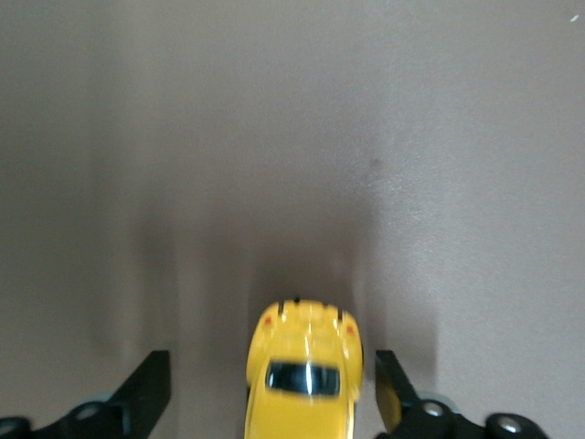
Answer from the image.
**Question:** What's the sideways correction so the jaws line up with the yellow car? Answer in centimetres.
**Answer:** I'd say 1.4 cm right.

